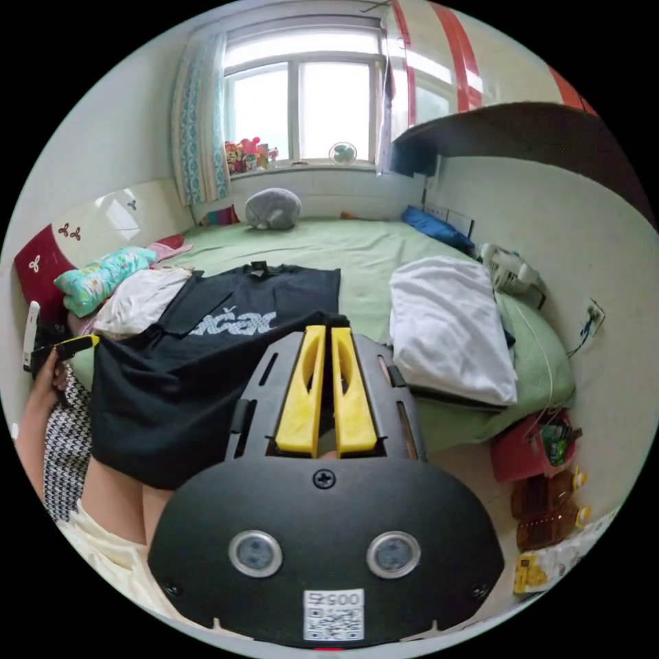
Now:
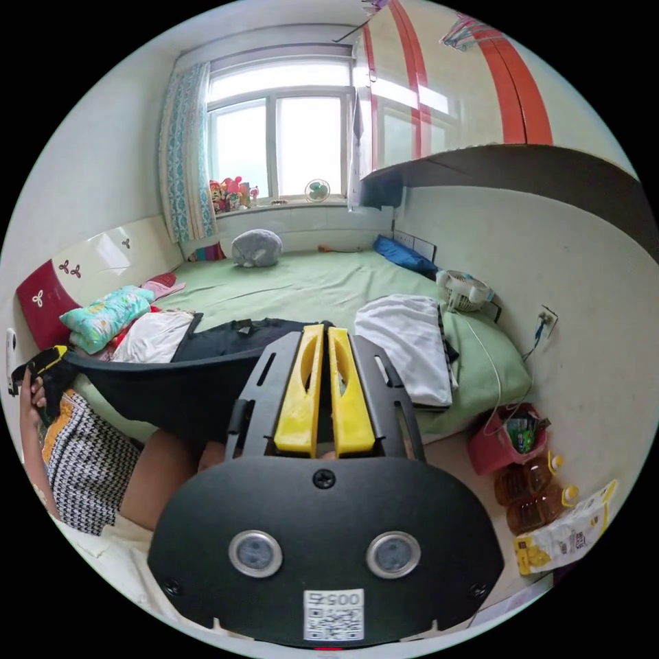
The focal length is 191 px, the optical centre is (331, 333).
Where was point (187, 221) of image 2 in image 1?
[199, 182]
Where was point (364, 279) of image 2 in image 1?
[395, 245]
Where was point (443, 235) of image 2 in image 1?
[481, 209]
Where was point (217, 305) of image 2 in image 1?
[223, 263]
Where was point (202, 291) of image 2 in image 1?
[209, 251]
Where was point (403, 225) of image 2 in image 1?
[436, 197]
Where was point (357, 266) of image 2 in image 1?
[385, 233]
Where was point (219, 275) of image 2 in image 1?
[230, 237]
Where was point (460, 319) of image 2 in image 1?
[507, 300]
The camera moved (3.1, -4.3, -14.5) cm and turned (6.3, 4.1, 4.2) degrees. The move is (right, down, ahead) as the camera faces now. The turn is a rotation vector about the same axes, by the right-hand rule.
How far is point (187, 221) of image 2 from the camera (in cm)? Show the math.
Match in image 1: (199, 182)
Lens distortion: too large to triangulate
Depth ~ 126.3 cm
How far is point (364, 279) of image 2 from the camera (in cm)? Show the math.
Match in image 1: (395, 245)
Lens distortion: too large to triangulate
Depth ~ 105.4 cm
